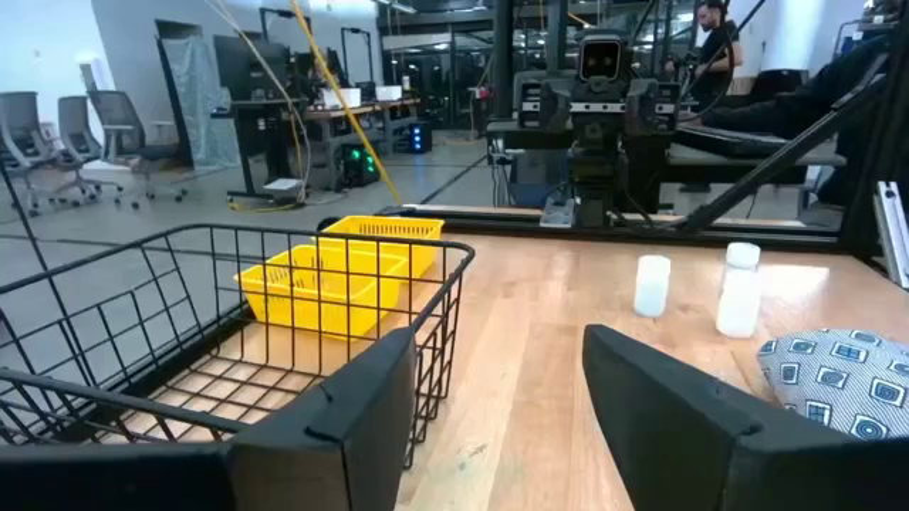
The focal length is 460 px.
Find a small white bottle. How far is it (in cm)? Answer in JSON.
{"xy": [651, 284], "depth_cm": 49.9}
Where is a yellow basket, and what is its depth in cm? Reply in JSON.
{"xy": [371, 291], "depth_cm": 48.2}
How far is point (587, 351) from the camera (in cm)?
10.4
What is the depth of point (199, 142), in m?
4.893
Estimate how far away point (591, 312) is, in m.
0.523
